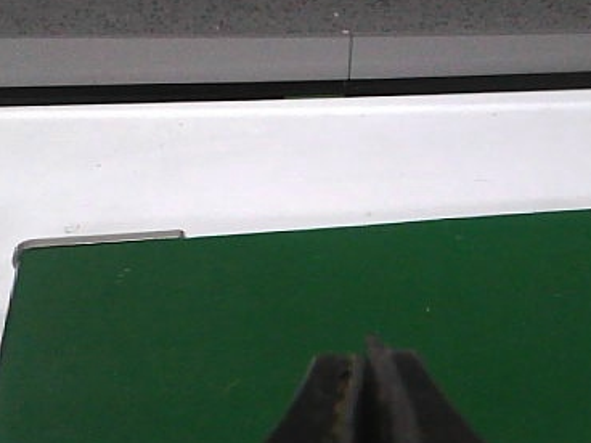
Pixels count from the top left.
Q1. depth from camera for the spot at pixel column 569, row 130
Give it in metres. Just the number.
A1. 0.548

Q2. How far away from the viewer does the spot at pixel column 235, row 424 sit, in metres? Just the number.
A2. 0.325

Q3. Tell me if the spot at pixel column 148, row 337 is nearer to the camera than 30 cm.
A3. No.

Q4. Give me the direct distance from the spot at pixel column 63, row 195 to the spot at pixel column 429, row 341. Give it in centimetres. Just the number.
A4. 26.7

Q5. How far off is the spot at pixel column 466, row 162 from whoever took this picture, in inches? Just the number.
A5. 20.7

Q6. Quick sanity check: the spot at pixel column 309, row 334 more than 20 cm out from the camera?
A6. Yes.

